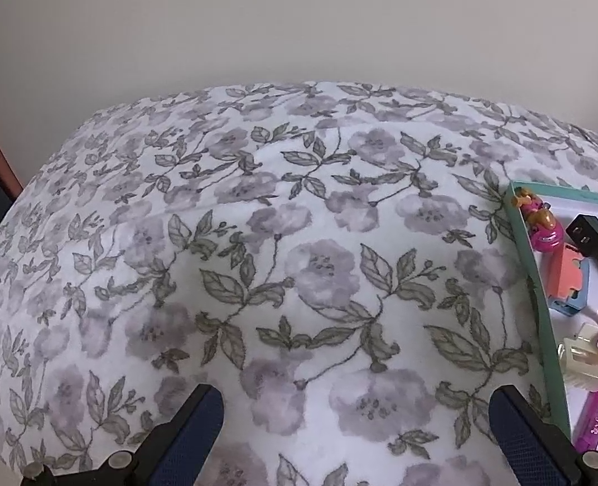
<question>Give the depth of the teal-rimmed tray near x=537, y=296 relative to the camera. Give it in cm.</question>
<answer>23.7</answer>
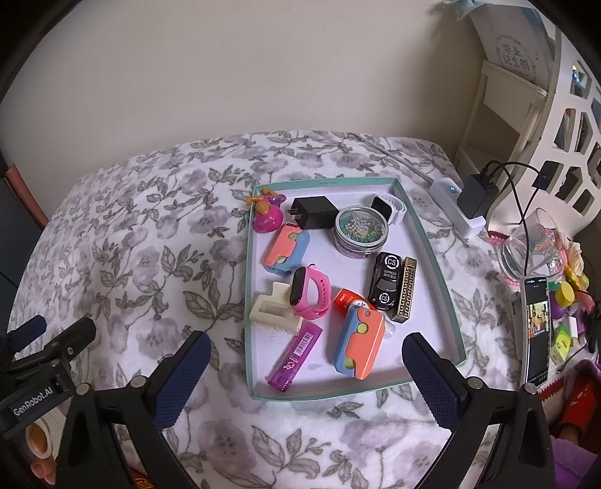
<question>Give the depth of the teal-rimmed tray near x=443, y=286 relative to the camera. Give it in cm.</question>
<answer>24.1</answer>
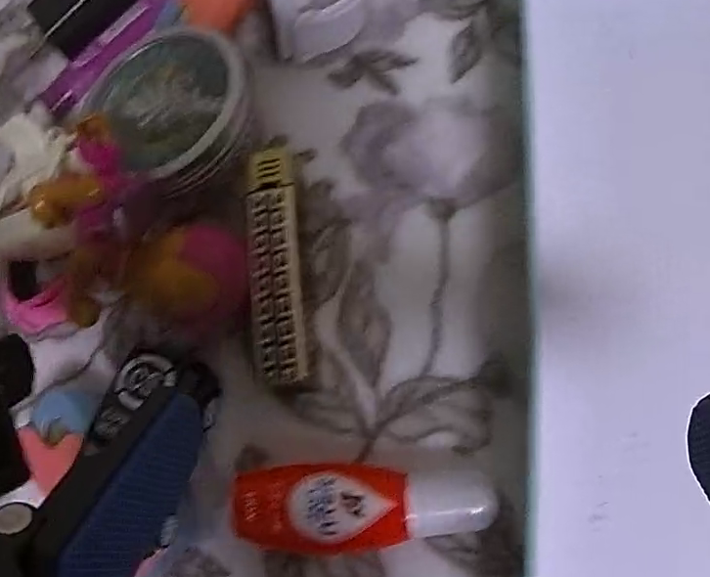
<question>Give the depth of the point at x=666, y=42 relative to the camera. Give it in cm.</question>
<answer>19.9</answer>
